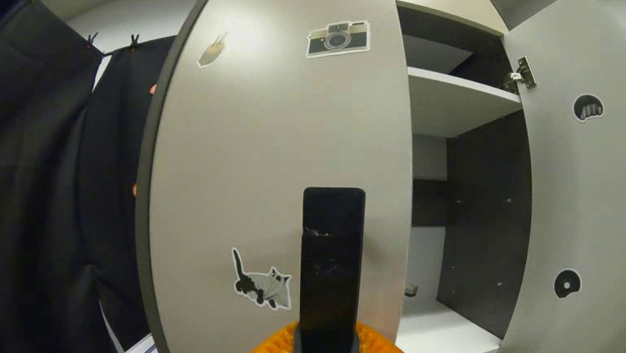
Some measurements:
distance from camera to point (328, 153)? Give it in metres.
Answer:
About 0.167 m.
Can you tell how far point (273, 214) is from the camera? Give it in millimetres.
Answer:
About 168 mm from the camera.
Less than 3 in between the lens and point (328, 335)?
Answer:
no
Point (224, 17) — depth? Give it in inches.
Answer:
Depth: 7.8 in.
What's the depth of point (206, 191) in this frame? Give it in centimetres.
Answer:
Roughly 17.7 cm from the viewpoint.
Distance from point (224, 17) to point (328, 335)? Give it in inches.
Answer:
approx 11.7 in
